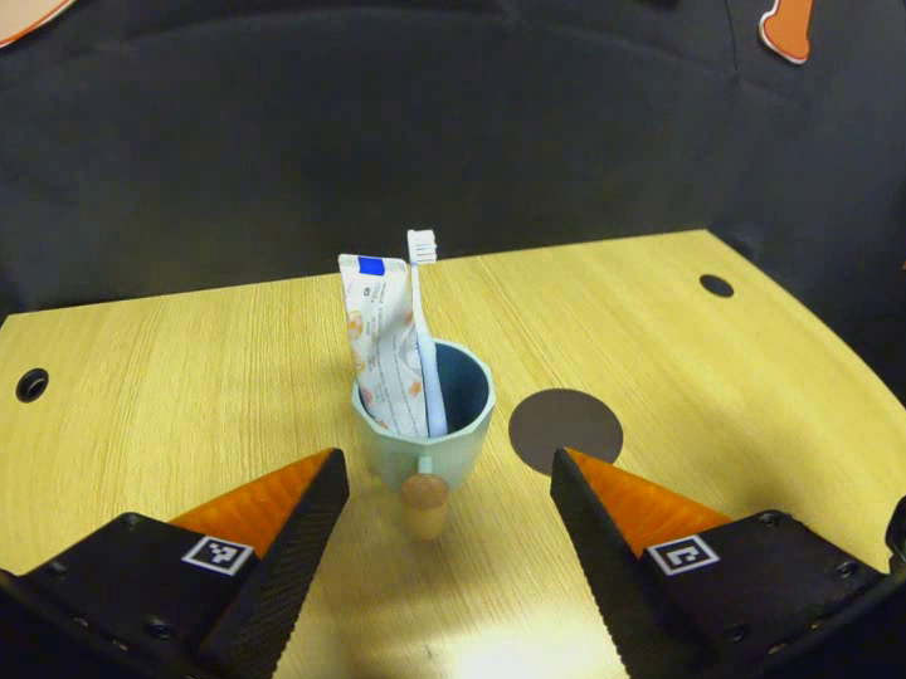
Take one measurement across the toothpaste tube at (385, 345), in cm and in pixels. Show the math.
Real size ≈ 3.5 cm
Opposite edges: (353, 350), (416, 341)
Size in the image = √((416 - 353)² + (350 - 341)²) = 64 px
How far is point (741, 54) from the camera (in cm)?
31.9
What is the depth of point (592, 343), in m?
0.400
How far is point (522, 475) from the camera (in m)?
0.276
